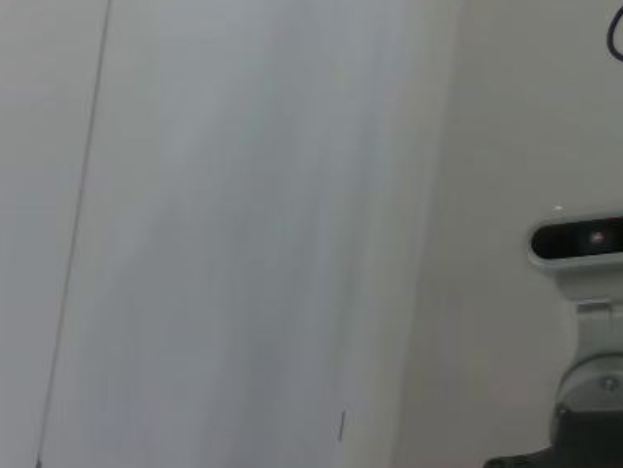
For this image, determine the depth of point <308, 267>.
Point <308, 267> sits about 108.9 cm away.
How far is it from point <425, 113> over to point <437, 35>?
About 11.2 cm, straight-line.
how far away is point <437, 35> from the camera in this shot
About 146.1 cm.
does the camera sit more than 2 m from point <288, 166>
no
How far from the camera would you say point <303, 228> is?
Depth: 105.3 cm.
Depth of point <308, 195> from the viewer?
105.4 cm from the camera.
